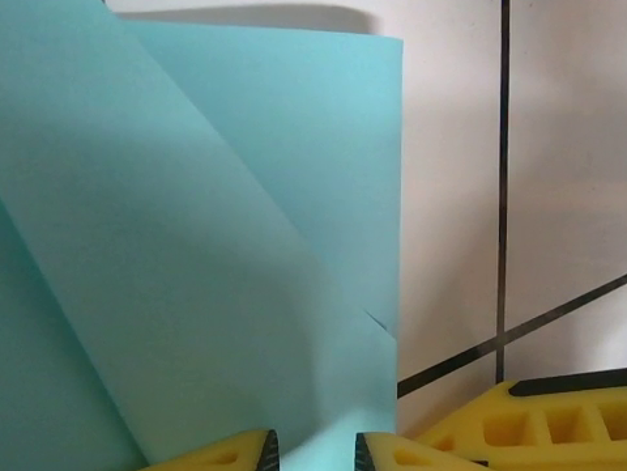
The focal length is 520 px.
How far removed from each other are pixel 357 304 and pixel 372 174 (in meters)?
0.026

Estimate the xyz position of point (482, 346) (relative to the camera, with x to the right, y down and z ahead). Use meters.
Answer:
(0.045, 0.030, 0.137)

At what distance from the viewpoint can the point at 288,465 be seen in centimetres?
9.6

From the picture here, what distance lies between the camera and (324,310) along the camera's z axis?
98 mm

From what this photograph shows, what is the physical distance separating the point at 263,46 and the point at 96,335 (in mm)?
52

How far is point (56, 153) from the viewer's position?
6.7 centimetres

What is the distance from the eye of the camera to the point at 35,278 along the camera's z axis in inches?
2.63

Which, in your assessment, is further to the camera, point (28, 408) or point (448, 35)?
point (448, 35)

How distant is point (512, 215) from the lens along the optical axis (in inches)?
5.51

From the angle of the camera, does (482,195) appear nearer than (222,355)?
No

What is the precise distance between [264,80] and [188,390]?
5.2cm

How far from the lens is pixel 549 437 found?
0.108 metres

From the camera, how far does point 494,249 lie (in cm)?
13.5

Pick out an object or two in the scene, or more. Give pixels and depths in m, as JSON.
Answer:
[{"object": "folded paper", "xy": [154, 237], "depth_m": 0.076}]

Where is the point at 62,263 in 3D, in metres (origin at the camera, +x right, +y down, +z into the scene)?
(-0.034, 0.004, 0.068)

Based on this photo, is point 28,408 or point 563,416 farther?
point 563,416

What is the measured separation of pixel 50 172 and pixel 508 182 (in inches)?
4.36

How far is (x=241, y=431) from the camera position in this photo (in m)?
0.088
